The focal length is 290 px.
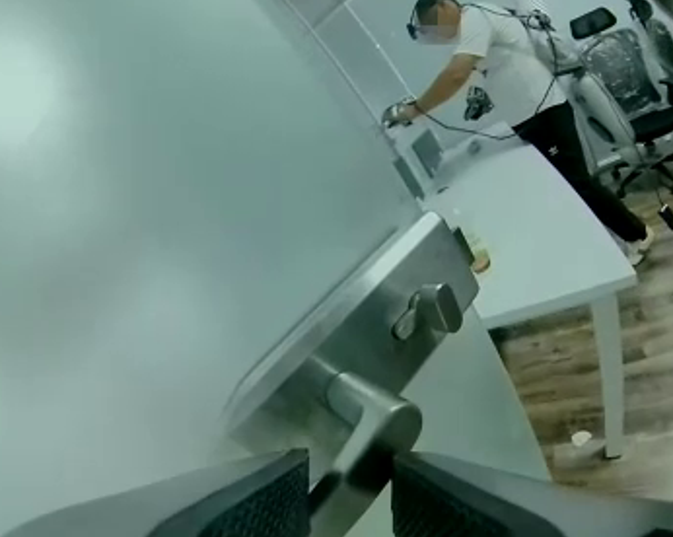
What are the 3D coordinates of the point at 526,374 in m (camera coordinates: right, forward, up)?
(0.885, 1.157, -0.476)

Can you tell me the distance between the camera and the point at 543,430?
0.886 metres

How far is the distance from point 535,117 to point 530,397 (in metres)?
1.291

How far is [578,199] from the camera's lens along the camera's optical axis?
0.639m

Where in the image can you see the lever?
(354, 467)

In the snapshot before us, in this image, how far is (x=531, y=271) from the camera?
1.773ft

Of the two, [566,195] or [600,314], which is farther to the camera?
[566,195]

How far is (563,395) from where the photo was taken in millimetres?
949

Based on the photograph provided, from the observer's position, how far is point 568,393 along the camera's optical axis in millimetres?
937

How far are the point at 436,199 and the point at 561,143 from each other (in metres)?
0.675

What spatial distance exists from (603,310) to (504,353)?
1012 mm

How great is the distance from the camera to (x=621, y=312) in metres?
0.998

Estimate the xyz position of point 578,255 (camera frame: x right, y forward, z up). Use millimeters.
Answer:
(479, 485, 39)

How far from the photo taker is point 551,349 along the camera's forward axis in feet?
3.825

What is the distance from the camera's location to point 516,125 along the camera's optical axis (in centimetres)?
128.3

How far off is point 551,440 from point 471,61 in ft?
5.166

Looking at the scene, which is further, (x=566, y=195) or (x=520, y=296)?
(x=566, y=195)
